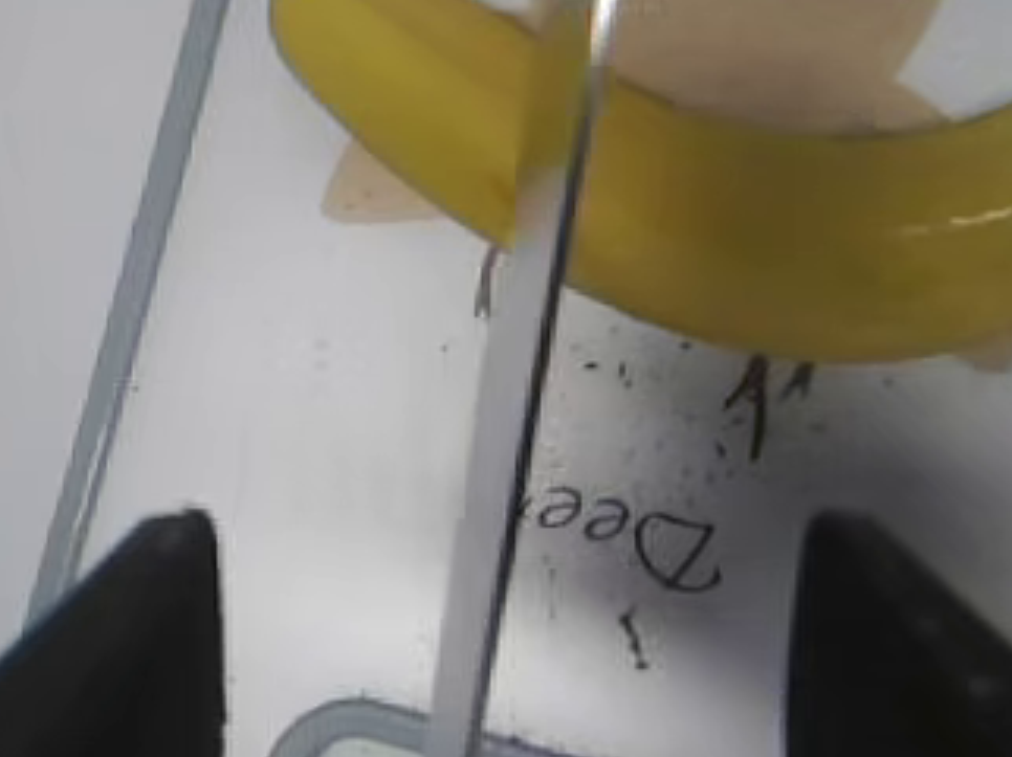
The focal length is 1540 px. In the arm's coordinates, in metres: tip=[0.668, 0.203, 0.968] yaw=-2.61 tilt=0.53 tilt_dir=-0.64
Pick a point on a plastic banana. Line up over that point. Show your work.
Plastic banana: pixel (755, 237)
Where the gripper would land: (693, 509)
Gap right in the image ≈ 0.014 m
Gap up in the image ≈ 0.048 m
Image right, in the arm's axes = (cos(yaw), sin(yaw)) = (cos(-2.61), sin(-2.61)) = (-0.862, -0.507)
Image up, in the arm's axes = (-sin(yaw), cos(yaw)) = (0.507, -0.862)
Move = gap right × image right + gap up × image up = 0.014 × (-0.862, -0.507) + 0.048 × (0.507, -0.862) = (0.012, -0.048) m
Target = tip + move = (0.668, 0.203) + (0.012, -0.048) = (0.680, 0.155) m
Distance to move = √(0.012² + (-0.048)²) = 0.049 m
Lined up before moving (within 0.02 m)? 0.049 ≥ 0.02, so no
